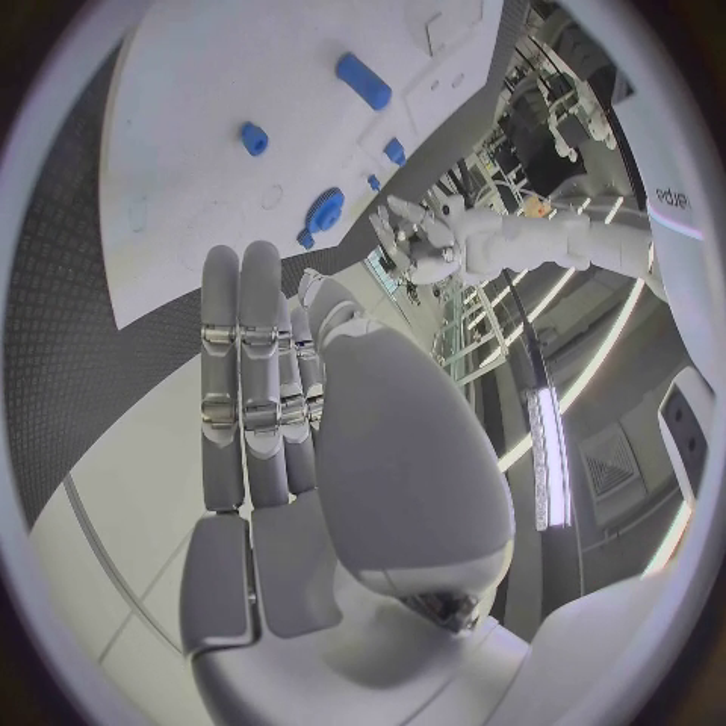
Is it pixel (328,256) or pixel (369,153) that's farther from the camera?
A: pixel (369,153) B: pixel (328,256)

B

Is it pixel (220,236) or pixel (505,174) that's farther from the camera?
A: pixel (220,236) B: pixel (505,174)

B

Is it pixel (486,398) or pixel (437,147) that's farther from the camera?
A: pixel (437,147) B: pixel (486,398)

B

Next, the distance between pixel (369,153) and pixel (486,398).
A: 408.9 centimetres B: 934.5 centimetres C: 270.5 centimetres D: 618.2 centimetres

C

Please determine how far apart pixel (220,236) and pixel (347,282) are.
A: 252.8 centimetres B: 93.2 centimetres C: 153.5 centimetres

B

